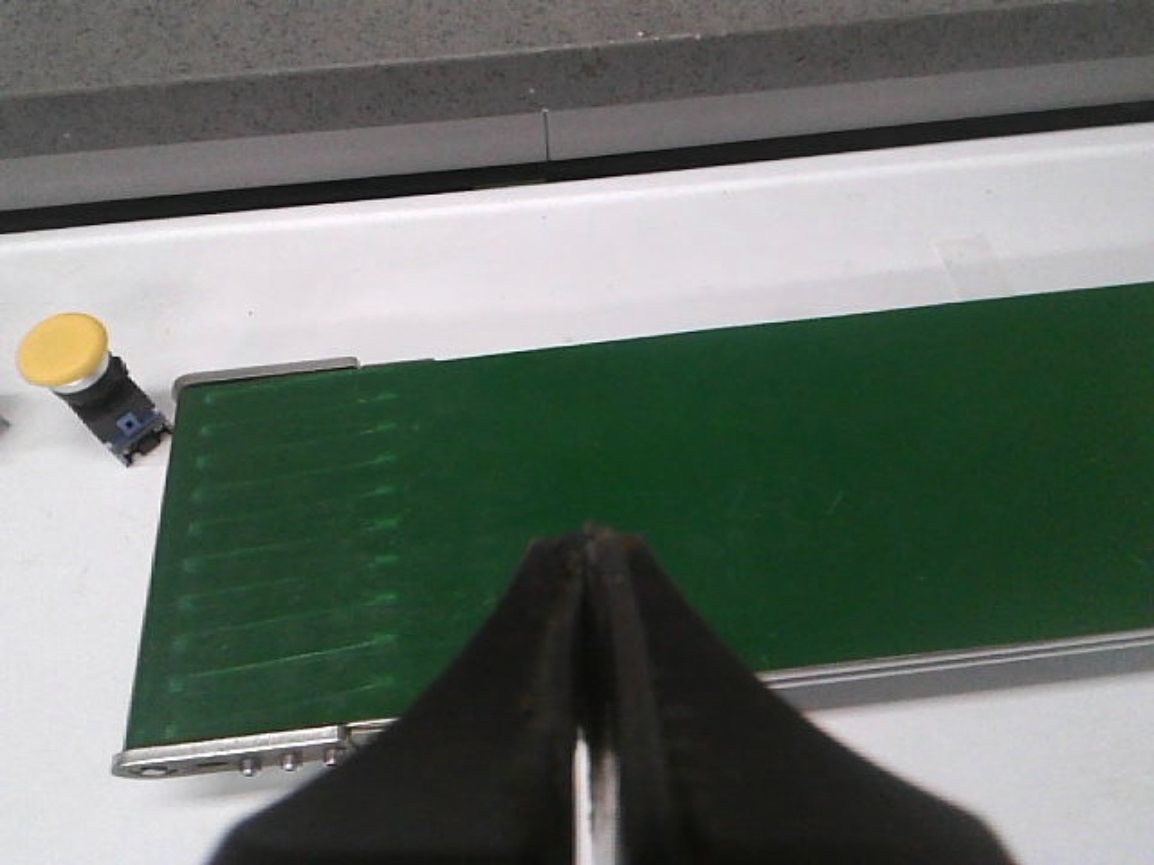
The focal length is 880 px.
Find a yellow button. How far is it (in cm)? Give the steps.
Location: (62, 352)
Endpoints: (18, 350), (107, 350)
Size in pixels = 107 - 18 = 89 px
Actual size: about 3.8 cm
Depth = focal length * actual size / size in pixels = 880 * 3.8 / 89 = 37.6 cm
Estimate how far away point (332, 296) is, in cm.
49.0
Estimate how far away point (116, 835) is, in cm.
35.1
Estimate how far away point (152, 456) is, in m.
0.441
